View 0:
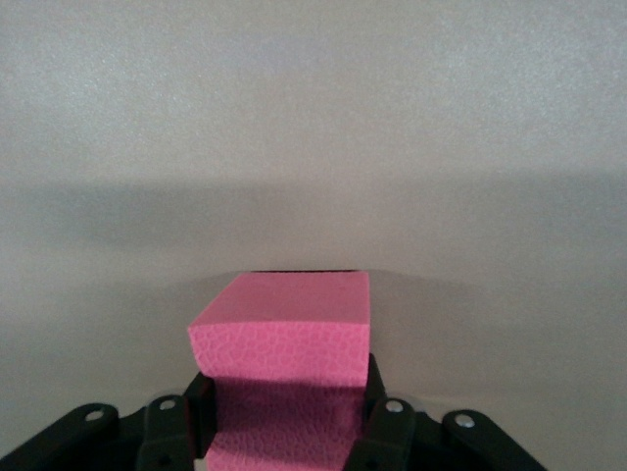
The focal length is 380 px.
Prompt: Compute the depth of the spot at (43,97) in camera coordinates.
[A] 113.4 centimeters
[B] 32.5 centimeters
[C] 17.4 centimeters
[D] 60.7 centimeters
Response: C

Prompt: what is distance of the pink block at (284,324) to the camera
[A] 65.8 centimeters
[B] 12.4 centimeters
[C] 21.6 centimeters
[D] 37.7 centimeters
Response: B

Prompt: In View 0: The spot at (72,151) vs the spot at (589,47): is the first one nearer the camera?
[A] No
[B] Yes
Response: A

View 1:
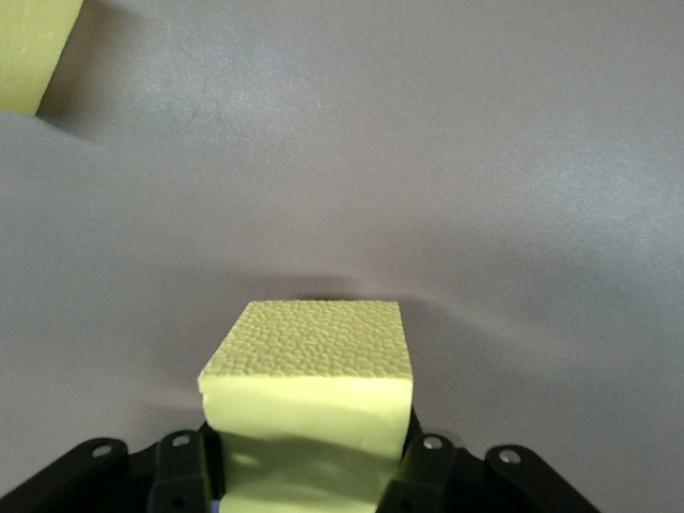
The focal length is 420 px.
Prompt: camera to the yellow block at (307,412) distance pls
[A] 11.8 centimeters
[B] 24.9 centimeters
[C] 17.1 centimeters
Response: A

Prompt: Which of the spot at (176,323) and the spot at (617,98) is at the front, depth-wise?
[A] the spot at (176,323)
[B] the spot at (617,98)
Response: B

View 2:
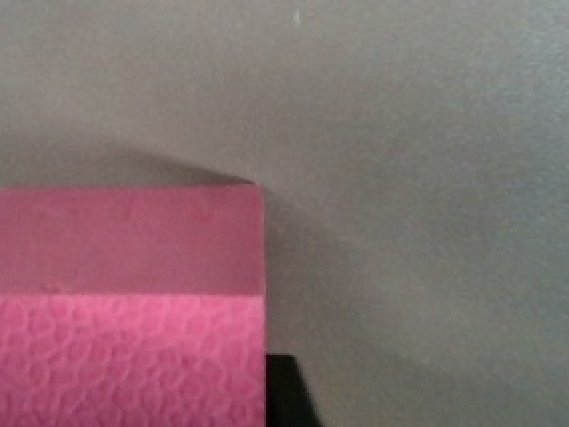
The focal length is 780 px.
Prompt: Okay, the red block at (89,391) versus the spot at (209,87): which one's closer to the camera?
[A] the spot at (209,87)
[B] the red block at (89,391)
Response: B

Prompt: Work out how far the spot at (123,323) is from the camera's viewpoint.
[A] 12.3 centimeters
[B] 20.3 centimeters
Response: A

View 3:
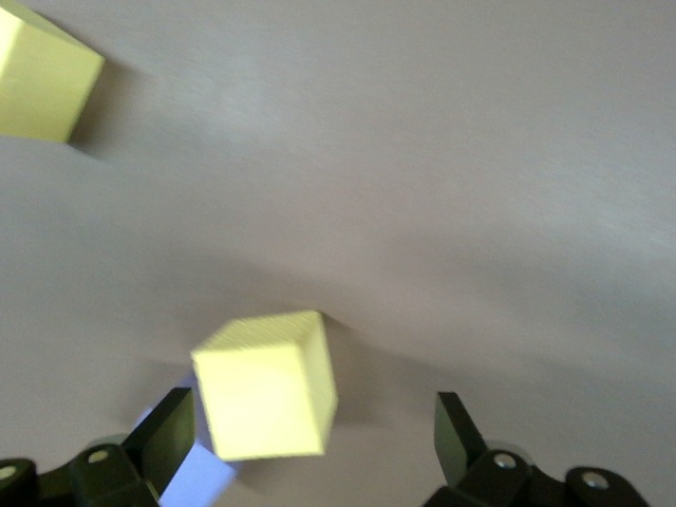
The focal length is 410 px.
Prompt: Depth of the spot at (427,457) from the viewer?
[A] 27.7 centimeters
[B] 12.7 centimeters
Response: A

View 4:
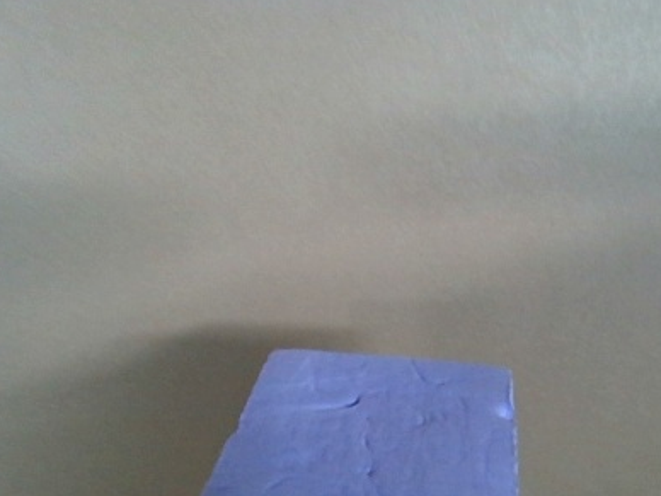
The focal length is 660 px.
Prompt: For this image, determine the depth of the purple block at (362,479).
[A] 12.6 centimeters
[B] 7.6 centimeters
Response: A

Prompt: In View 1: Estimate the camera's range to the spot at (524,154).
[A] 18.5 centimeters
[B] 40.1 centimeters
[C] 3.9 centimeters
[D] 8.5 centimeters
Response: A

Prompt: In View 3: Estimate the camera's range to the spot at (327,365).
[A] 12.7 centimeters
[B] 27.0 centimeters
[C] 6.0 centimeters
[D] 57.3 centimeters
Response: B

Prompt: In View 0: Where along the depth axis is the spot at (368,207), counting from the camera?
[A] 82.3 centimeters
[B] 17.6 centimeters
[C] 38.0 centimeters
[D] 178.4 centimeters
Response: B

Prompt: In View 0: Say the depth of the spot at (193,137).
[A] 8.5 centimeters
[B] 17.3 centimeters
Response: B

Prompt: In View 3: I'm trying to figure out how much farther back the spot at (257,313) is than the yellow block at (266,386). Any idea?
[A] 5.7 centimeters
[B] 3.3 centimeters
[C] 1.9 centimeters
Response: A

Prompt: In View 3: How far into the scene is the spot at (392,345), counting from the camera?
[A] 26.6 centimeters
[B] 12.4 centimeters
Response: A

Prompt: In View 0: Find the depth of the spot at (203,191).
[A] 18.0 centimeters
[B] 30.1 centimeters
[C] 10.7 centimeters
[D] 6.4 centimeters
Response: A

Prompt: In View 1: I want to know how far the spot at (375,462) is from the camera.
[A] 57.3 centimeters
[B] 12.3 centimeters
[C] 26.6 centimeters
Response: B

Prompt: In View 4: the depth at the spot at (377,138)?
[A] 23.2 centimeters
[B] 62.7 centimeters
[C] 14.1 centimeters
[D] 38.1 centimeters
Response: A

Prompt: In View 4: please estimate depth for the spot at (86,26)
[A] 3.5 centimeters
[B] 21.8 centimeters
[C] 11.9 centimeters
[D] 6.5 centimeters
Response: B

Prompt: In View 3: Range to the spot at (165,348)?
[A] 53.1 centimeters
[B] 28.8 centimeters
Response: B

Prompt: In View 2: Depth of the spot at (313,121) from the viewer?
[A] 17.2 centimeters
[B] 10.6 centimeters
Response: A

